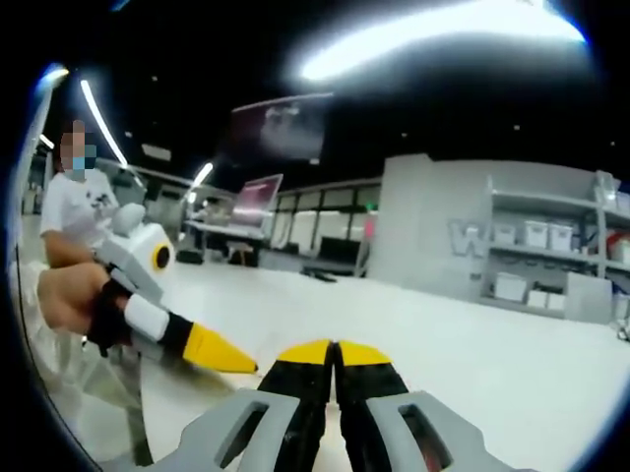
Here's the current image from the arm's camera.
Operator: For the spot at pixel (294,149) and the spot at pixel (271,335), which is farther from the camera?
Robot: the spot at pixel (294,149)
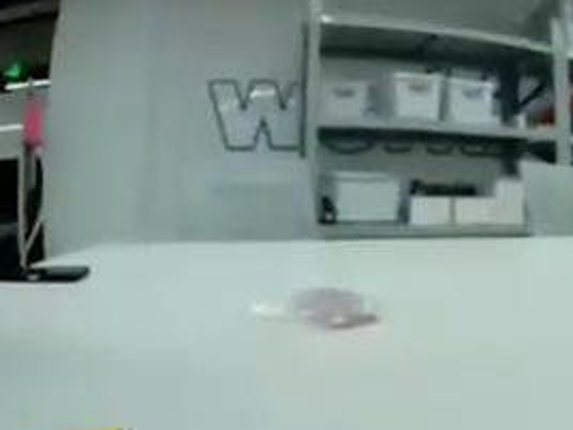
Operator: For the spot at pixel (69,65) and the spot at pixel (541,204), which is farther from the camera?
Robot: the spot at pixel (69,65)
